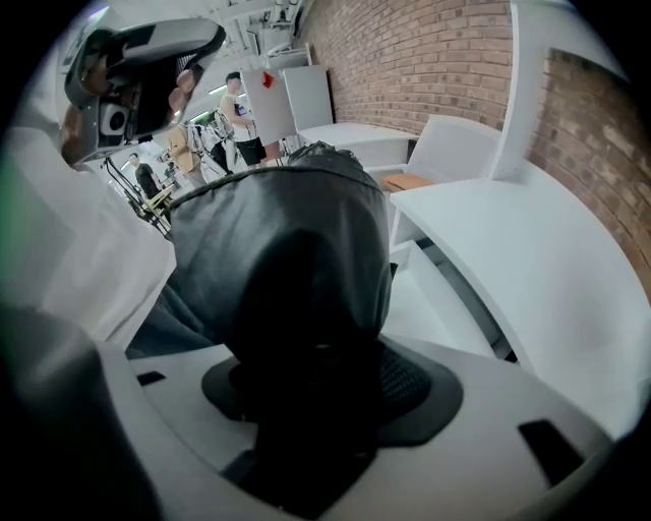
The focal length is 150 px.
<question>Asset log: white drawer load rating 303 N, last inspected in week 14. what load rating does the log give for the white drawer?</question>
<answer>303 N</answer>
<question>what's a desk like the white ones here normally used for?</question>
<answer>It gives someone a flat surface to work at.</answer>
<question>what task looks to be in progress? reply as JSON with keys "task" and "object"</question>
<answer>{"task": "handling an item with the gripper", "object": "black leathery item"}</answer>
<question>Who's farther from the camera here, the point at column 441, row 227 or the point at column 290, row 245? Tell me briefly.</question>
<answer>Probably the point at column 441, row 227.</answer>
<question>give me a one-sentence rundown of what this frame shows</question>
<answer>A wide-angle wrist view of a black leathery item close to the gripper, with white desks, a brick wall and a few people in a bright workspace behind it.</answer>
